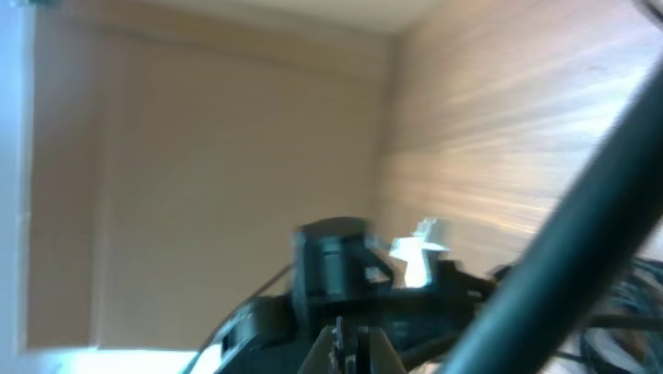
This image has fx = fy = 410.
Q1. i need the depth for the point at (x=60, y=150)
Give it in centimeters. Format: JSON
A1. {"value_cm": 86.5}

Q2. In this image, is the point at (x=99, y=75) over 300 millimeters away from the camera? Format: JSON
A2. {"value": true}

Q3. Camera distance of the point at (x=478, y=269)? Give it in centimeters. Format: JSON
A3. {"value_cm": 55.7}

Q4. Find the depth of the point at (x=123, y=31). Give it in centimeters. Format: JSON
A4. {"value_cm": 86.2}

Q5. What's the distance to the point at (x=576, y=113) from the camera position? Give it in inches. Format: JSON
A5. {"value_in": 16.4}

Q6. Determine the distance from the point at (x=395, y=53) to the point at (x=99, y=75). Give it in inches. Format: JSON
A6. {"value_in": 24.9}

